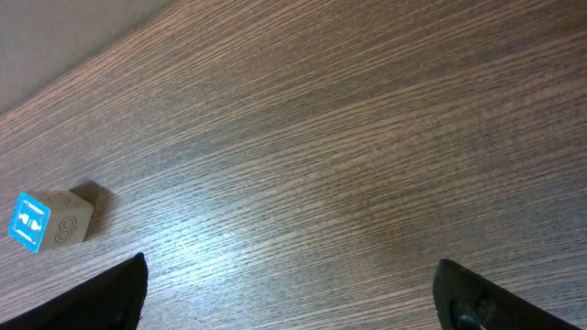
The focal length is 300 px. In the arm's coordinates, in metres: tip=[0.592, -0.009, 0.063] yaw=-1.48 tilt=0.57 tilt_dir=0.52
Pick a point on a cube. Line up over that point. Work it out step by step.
Cube: at (51, 216)
Where the gripper would land: (324, 238)
Error right in the image ≈ -0.161 m
Error up in the image ≈ 0.010 m
Image right, in the arm's axes = (cos(yaw), sin(yaw)) = (cos(-1.48), sin(-1.48)) = (0.091, -0.996)
Image up, in the arm's axes = (-sin(yaw), cos(yaw)) = (0.996, 0.091)
Move = error right × image right + error up × image up = -0.161 × (0.091, -0.996) + 0.010 × (0.996, 0.091) = (-0.005, 0.161) m
Goal = tip + move = (0.592, -0.009) + (-0.005, 0.161) = (0.587, 0.152) m
Length of the move = √((-0.005)² + 0.161²) = 0.161 m
Lined up before moving (within 0.02 m)? 0.161 ≥ 0.02, so no
